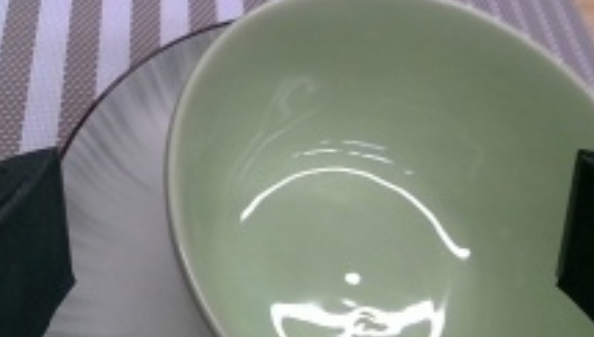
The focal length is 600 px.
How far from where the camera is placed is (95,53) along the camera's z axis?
21.5 cm

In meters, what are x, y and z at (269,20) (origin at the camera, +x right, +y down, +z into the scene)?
(-0.007, -0.037, 0.150)

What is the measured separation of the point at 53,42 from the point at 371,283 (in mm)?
140

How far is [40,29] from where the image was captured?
0.214 metres

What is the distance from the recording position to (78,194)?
163 millimetres

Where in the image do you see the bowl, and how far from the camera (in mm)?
(396, 230), 203 mm

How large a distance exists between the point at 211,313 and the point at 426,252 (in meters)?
0.110

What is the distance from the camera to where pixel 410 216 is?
0.204m

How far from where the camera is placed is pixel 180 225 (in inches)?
4.53

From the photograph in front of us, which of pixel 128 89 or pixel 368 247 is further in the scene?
pixel 368 247

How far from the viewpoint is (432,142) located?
194 mm

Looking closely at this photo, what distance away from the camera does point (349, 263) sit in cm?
19.6

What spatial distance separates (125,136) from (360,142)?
7.6 cm

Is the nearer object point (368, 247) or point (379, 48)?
point (379, 48)

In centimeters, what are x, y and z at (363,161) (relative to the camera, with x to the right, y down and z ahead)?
(2.2, -0.3, 20.5)

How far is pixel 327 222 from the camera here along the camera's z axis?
7.87 inches

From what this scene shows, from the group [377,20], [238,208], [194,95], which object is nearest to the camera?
[194,95]

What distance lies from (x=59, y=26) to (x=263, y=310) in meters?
0.129
